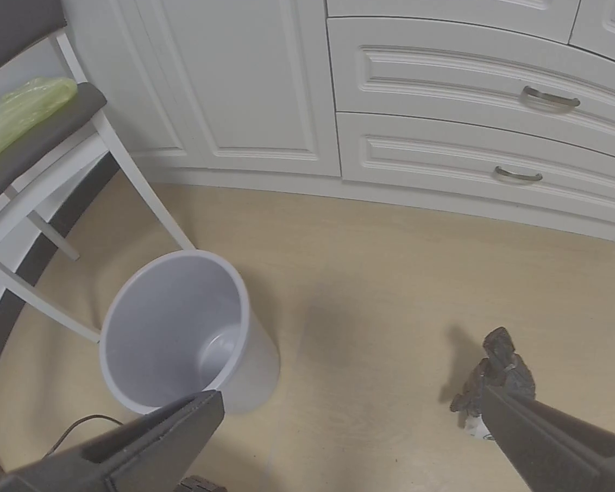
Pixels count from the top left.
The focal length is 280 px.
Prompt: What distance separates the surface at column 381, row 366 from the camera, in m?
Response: around 0.48m

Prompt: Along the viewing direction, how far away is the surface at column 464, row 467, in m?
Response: around 0.34m

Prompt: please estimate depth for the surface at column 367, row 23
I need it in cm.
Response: around 38cm

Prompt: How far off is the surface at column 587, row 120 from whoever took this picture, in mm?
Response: around 336mm

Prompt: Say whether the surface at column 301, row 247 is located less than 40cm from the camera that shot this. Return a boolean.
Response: false

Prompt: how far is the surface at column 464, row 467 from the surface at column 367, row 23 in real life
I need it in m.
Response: around 0.75m

